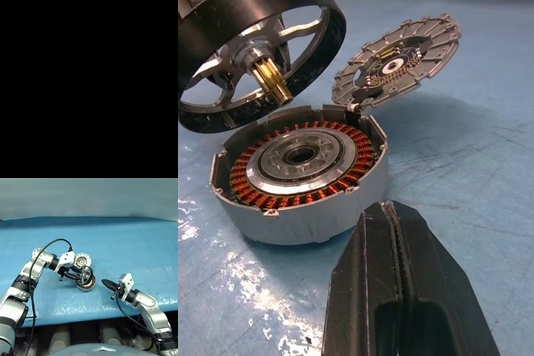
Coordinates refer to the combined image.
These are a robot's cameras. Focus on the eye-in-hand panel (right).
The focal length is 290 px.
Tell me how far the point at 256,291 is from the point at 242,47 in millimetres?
121

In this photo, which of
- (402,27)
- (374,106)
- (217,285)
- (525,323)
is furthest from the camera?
(402,27)

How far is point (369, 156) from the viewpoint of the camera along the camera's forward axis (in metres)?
0.159

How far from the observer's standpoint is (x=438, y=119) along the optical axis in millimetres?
226

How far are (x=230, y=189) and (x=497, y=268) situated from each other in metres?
0.139

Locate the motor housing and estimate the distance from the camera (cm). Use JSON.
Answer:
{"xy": [300, 174], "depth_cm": 15.1}

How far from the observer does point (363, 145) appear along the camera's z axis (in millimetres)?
167

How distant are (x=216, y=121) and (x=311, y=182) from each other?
0.311ft

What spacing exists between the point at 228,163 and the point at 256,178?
2.7cm

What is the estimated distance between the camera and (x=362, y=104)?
0.591ft

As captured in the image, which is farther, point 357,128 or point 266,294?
point 357,128

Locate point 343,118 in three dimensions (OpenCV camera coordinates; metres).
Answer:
(-0.008, -0.039, 0.191)

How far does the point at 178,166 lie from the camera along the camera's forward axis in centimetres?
22.1

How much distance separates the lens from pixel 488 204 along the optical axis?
159mm

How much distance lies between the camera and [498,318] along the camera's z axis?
117 mm

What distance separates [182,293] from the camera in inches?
5.59

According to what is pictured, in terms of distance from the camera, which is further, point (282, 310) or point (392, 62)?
point (392, 62)

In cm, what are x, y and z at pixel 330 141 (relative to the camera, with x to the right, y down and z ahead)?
(-1.5, -2.1, 17.0)
